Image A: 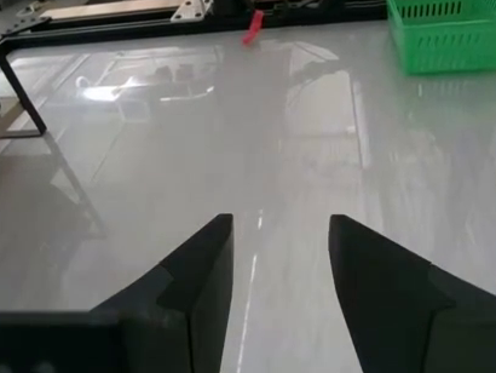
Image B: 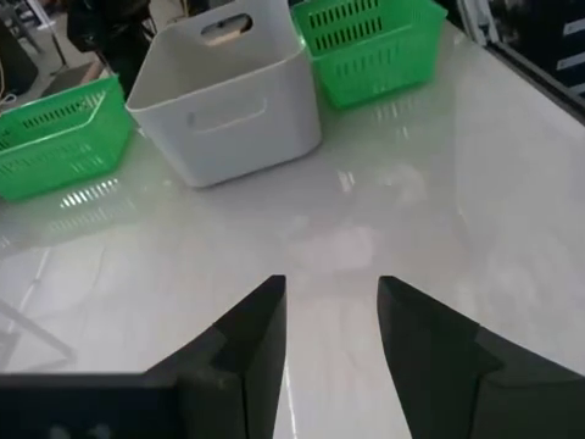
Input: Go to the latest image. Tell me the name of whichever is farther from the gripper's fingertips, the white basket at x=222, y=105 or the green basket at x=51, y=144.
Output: The green basket
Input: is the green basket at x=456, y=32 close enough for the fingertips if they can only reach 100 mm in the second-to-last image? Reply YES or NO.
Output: NO
